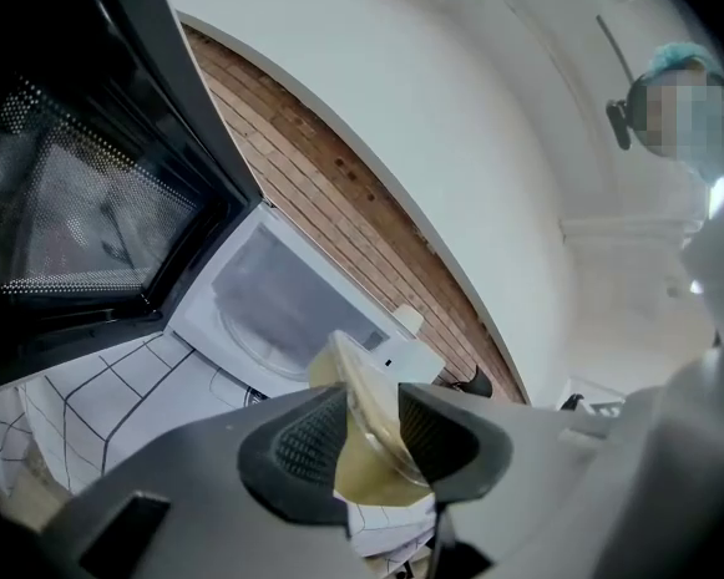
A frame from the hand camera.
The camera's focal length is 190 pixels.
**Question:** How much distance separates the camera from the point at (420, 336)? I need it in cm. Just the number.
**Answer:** 91.9

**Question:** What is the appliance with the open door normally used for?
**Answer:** Heating up food

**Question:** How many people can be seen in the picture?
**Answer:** One

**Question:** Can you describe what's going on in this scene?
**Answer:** A gripper is holding a pale yellow, cup-like container in front of a white appliance whose dark door with a dotted mesh window stands open. Below is a white surface with a dark grid pattern, and beyond are a strip of brown wooden boards and a plain white wall. A person with a blurred-out face is partly visible in the upper right corner.

